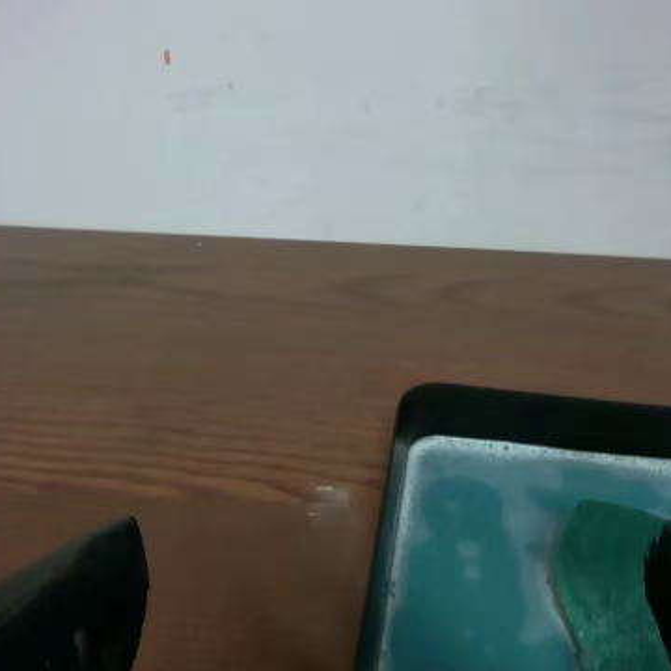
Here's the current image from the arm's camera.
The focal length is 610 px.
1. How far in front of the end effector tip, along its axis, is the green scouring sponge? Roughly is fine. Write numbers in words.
Five inches.
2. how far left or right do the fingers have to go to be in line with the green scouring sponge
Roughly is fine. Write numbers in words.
Right: four inches.
